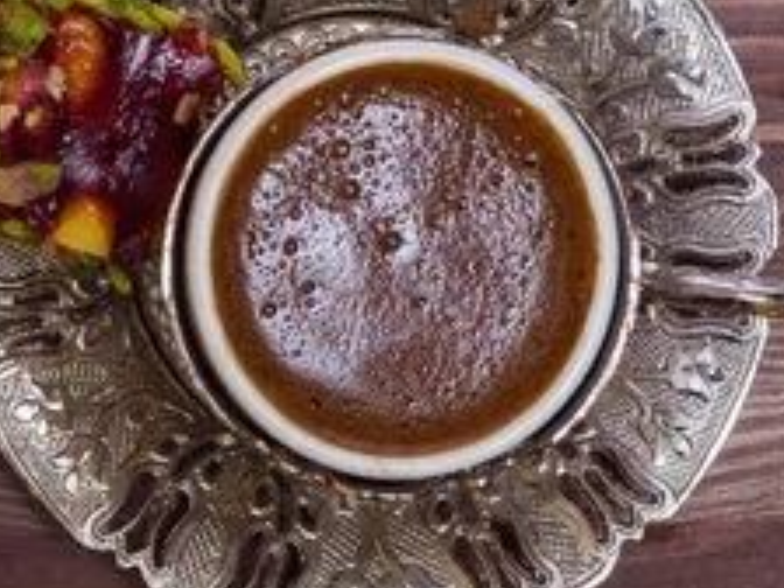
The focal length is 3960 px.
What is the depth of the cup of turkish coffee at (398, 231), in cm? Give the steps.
Opposite edges: (161, 257), (638, 257)
Real size ≈ 6.7 cm
Size in the image = 638 − 161 = 477 px
Depth = focal length × real size ÷ size in the image = 3960 × 6.7 ÷ 477 = 55.6 cm
